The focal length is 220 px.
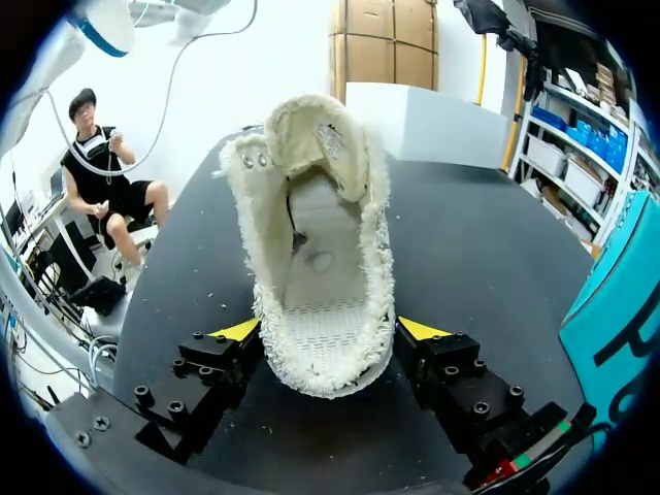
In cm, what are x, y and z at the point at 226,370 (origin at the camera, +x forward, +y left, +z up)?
(6.4, 3.9, -4.7)

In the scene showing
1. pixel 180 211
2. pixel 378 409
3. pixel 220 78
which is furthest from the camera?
pixel 220 78

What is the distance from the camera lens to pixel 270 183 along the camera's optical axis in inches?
5.05

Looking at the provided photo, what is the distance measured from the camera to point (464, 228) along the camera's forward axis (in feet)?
0.703

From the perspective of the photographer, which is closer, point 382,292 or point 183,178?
point 382,292

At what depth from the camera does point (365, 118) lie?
47.0cm

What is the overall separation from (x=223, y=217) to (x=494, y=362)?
0.289 metres

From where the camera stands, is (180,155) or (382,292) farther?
(180,155)

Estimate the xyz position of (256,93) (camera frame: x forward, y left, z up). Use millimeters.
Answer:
(1149, 497, 1014)

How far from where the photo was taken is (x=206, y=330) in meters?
0.125

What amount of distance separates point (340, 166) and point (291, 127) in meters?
0.041

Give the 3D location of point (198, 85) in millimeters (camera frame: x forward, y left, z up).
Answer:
(982, 900, 1087)

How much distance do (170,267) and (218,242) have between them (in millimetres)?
56

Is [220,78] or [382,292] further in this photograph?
[220,78]

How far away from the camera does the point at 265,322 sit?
92mm

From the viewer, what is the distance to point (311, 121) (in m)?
0.120

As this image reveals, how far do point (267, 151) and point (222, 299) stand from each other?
11.0 cm

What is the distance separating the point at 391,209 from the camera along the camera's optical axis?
23.7 centimetres

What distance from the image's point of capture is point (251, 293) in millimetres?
151

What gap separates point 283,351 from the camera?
87 mm

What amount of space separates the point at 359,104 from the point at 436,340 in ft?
1.897

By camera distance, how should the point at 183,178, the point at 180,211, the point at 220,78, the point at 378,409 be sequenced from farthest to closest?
the point at 183,178 → the point at 220,78 → the point at 180,211 → the point at 378,409

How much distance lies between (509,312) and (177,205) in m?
0.404
